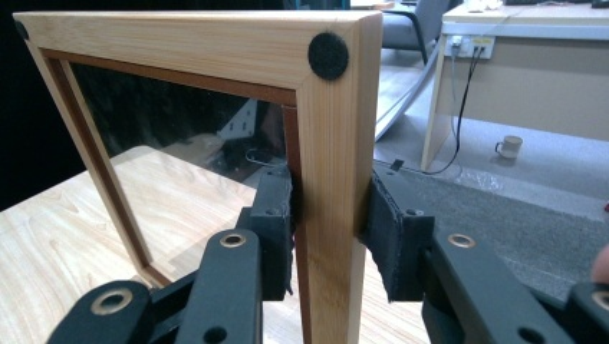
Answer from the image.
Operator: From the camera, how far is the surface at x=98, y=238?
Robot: 0.457 meters
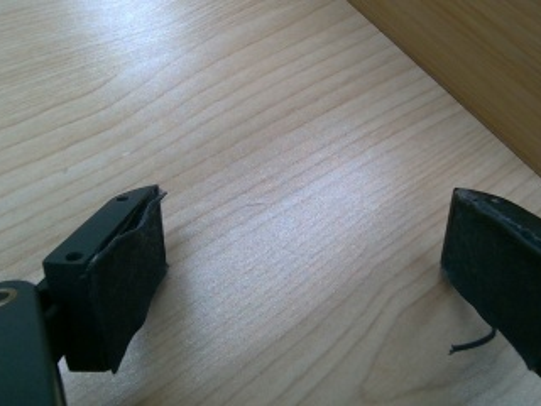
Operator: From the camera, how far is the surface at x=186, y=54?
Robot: 0.141 meters
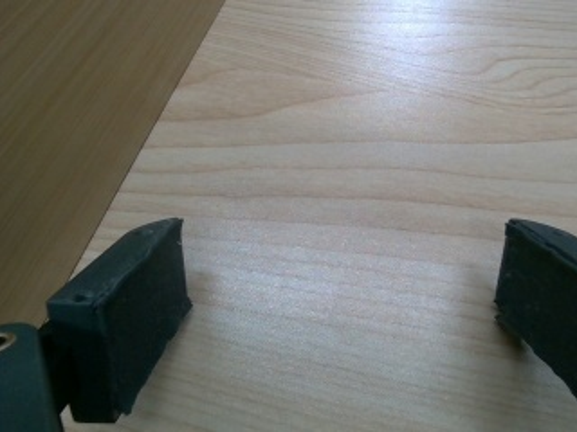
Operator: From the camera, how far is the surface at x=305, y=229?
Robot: 0.113 meters
